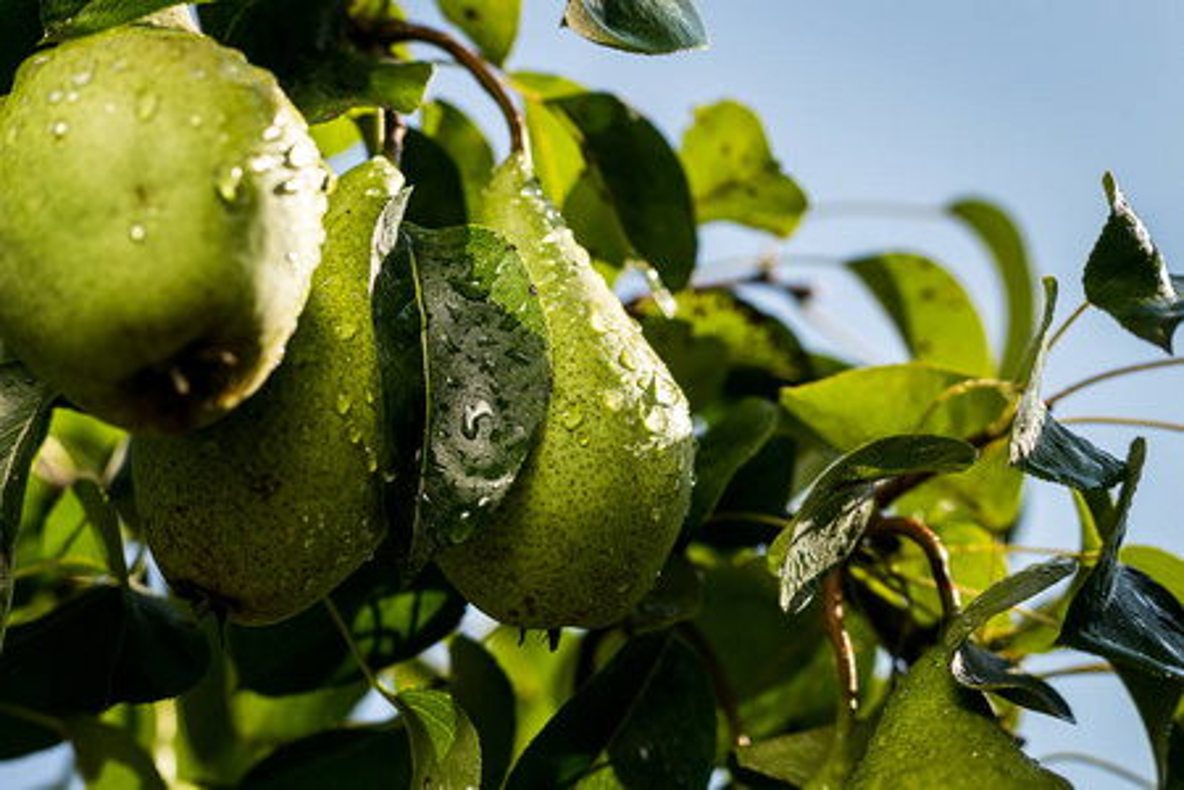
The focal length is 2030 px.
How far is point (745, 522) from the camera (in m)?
0.550
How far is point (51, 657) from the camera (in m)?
0.510
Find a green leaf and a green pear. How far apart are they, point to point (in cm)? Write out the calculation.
Green leaf: at (459, 377), depth ≈ 39.6 cm
Green pear: at (580, 446), depth ≈ 40.3 cm
Offset across the image ≈ 2.7 cm
Depth offset = 40.3 - 39.6 = 0.7 cm
Distance = sqrt(offset across the image^2 + depth offset^2) = sqrt(2.7^2 + 0.7^2) = 2.8 cm
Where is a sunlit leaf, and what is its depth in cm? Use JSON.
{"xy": [851, 509], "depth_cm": 43.5}
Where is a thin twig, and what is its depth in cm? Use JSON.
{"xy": [461, 56], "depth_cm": 48.5}
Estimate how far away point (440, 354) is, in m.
0.395
